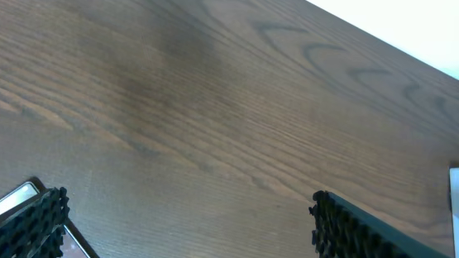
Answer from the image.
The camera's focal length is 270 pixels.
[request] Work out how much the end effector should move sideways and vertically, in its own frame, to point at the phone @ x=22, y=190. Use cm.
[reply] Left: 18.2 cm and down: 12.6 cm.
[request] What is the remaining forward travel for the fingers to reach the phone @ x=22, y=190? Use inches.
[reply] 5.6 in.
